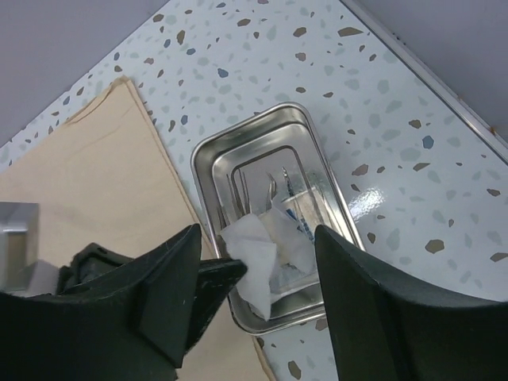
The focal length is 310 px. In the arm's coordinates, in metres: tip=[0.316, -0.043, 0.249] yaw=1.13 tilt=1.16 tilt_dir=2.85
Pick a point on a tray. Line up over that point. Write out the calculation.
Tray: pixel (208, 151)
Going straight down, the gripper lands at: (324, 259)
Offset right in the picture: about -0.139 m
Offset up in the picture: about 0.141 m
Picture right, in the arm's axes = (cos(yaw), sin(yaw)) = (cos(1.13), sin(1.13)) = (0.427, 0.904)
Picture up, in the arm's axes = (-sin(yaw), cos(yaw)) = (-0.904, 0.427)
Move = offset right * picture right + offset up * picture up = -0.139 * (0.427, 0.904) + 0.141 * (-0.904, 0.427) = (-0.187, -0.065) m
New position = tip + move = (0.316, -0.043) + (-0.187, -0.065) = (0.129, -0.108) m
Distance to move = sqrt((-0.187)^2 + (-0.065)^2) = 0.198 m
Lined up already (within 0.02 m)? 0.198 >= 0.02, so no
